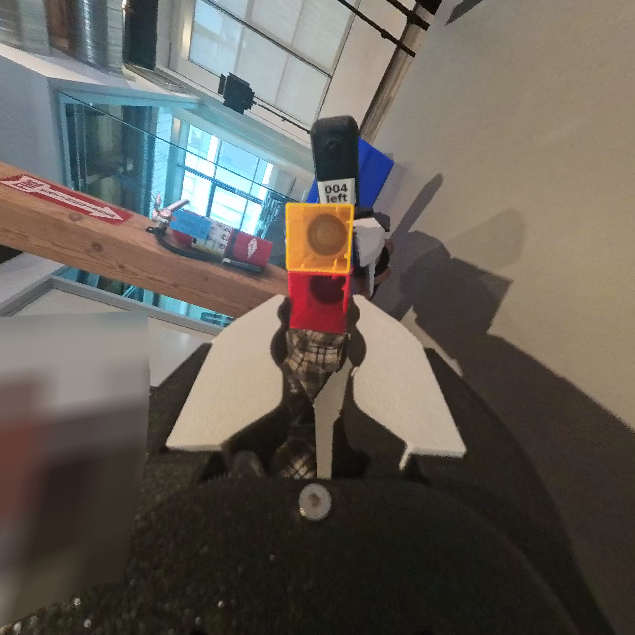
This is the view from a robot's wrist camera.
Operator: Estimate, in the real 3D scene, the distance from the spot at (303, 56) to the spot at (356, 85).
Robot: roughly 2.8 feet
Operator: Estimate, in the real 3D scene, the distance from the spot at (271, 164) to the spot at (312, 64).
Robot: roughly 4.8 feet
Operator: Estimate, in the real 3D scene, the distance from the spot at (243, 66) to the spot at (191, 385).
Robot: roughly 18.0 feet
Operator: So how far away from us is the spot at (356, 85) in this picture?
Robot: roughly 13.2 feet
Operator: Please report the distance between the lens and the spot at (243, 66).
Robot: roughly 13.0 feet
Operator: Please report the distance between the lens and the spot at (312, 64).
Robot: roughly 13.0 feet
Operator: Camera-to-spot at (303, 56) range?
Robot: roughly 12.8 feet
Operator: Which is nearest the camera out of the spot at (191, 385) and the spot at (271, 164)?
Robot: the spot at (191, 385)
